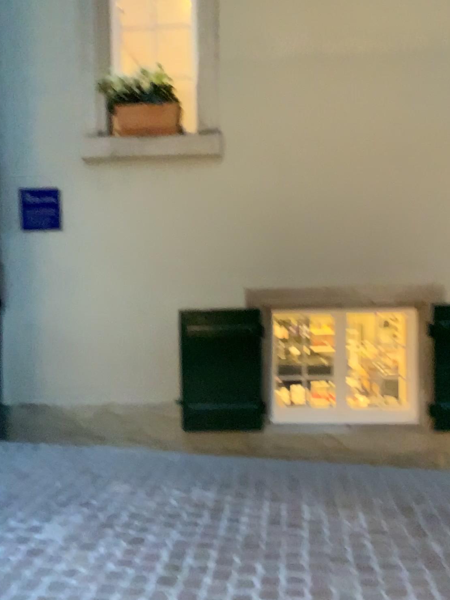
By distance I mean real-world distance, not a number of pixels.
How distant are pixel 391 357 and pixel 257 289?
1.03 m

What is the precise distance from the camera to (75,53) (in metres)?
4.33

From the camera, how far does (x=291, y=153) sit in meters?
4.25

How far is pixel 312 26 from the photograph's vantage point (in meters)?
4.18

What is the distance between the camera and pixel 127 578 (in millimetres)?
2594

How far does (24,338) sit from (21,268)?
1.57 ft

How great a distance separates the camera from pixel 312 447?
430cm

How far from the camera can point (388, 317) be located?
172 inches

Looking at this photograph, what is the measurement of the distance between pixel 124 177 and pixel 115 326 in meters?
1.00

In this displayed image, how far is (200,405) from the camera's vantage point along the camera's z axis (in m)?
4.32

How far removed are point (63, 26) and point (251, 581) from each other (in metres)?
3.60

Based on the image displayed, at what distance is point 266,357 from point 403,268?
3.62ft

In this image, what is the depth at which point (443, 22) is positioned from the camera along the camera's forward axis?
4103 millimetres

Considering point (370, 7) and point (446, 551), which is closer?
point (446, 551)

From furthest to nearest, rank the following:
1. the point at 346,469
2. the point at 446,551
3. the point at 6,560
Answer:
the point at 346,469 → the point at 446,551 → the point at 6,560

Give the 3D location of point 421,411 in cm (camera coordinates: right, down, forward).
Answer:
(130, 74, 425)

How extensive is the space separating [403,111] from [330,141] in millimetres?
498

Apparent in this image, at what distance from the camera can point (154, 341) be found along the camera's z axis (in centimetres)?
440

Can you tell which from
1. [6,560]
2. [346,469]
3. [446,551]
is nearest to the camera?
[6,560]

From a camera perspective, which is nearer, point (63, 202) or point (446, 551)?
point (446, 551)

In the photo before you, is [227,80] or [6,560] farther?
[227,80]

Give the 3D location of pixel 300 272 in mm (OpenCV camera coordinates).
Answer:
(504, -187, 4317)

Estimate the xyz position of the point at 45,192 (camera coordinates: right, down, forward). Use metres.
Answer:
(-1.20, -0.72, 4.36)
